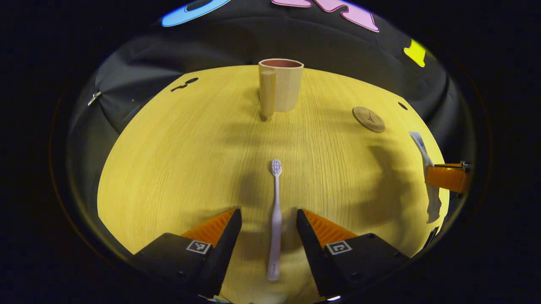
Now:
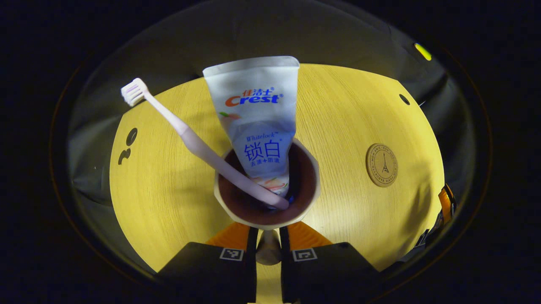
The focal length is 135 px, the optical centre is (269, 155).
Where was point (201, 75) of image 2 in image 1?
[255, 63]
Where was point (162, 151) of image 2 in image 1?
[215, 86]
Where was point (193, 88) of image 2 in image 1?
[246, 69]
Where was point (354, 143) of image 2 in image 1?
[343, 102]
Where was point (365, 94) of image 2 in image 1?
[361, 91]
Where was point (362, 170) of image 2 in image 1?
[349, 114]
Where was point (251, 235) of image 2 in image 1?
on the gripper
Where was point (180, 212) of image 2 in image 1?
[207, 108]
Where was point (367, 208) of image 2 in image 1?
[357, 137]
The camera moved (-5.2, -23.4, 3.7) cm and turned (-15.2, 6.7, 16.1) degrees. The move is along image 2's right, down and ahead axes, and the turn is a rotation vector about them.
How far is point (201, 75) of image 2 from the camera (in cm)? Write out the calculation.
In image 1: (255, 63)
Lens distortion: too large to triangulate
Depth by eye ≈ 24.1 cm
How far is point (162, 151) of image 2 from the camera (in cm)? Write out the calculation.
In image 1: (215, 86)
Lens distortion: too large to triangulate
Depth by eye ≈ 19.7 cm
